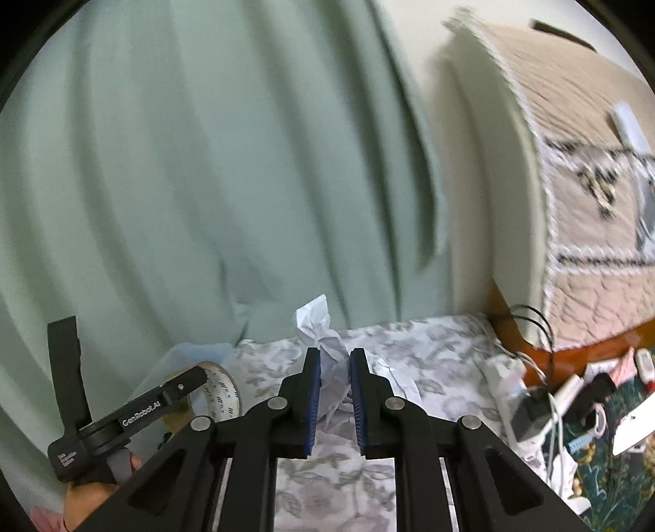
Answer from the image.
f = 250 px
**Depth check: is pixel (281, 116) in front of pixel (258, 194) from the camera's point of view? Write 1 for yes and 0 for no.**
1

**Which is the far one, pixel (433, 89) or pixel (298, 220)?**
pixel (298, 220)

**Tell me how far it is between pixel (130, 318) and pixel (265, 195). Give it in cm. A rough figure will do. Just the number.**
38

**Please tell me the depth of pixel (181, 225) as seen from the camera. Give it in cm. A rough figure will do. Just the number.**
47

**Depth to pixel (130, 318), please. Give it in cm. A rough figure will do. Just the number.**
40

